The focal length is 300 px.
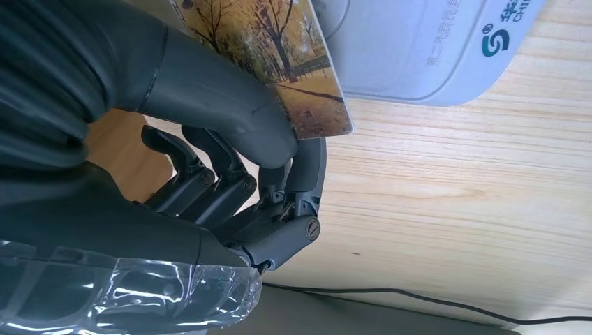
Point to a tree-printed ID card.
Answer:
(279, 63)

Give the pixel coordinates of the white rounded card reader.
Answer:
(433, 49)

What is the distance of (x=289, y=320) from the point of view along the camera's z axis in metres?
0.355
